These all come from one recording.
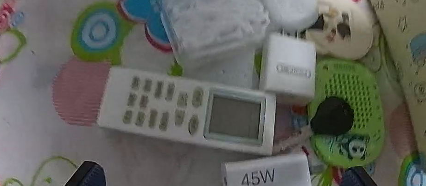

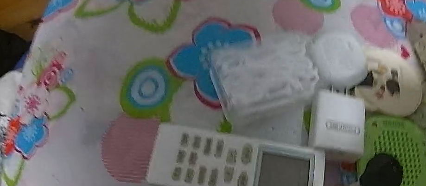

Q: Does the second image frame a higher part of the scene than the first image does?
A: yes
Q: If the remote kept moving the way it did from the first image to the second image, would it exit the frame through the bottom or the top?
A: the bottom
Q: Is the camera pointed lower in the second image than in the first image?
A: no
